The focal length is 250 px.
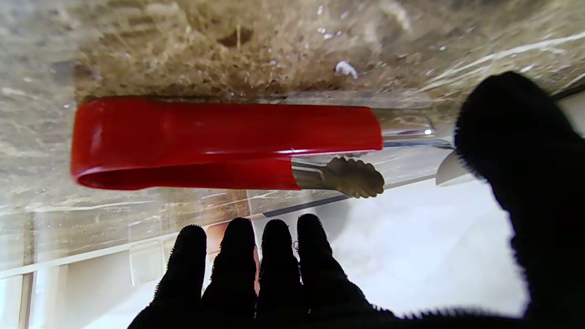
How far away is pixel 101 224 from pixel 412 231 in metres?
0.60

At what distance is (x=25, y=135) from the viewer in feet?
0.30

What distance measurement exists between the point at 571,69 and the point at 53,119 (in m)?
0.27

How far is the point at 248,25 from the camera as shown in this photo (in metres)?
0.07

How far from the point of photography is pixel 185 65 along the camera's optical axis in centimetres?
7.7

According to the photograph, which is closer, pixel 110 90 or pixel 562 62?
pixel 110 90

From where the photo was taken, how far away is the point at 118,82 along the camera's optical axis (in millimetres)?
78

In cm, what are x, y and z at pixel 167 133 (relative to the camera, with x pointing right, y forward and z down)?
(-3.7, 7.9, -1.0)

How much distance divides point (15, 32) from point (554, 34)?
191 mm

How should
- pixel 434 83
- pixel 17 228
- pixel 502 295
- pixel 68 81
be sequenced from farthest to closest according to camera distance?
1. pixel 502 295
2. pixel 17 228
3. pixel 434 83
4. pixel 68 81

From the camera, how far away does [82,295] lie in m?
0.55

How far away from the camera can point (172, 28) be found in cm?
6.4

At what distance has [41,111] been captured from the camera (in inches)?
3.24

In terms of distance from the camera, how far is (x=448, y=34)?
0.298 feet

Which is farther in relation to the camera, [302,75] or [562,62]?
[562,62]

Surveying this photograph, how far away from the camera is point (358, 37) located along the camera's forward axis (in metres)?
0.08

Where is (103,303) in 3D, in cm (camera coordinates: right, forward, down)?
(-39.8, 54.1, 30.6)

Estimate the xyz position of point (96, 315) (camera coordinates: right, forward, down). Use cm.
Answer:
(-40.8, 53.3, 32.9)

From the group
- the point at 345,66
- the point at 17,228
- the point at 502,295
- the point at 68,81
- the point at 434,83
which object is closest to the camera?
the point at 68,81

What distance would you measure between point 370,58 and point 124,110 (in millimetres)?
86

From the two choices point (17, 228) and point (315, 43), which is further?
point (17, 228)

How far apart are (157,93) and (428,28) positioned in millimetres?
97

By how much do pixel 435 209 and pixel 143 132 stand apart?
68.3cm
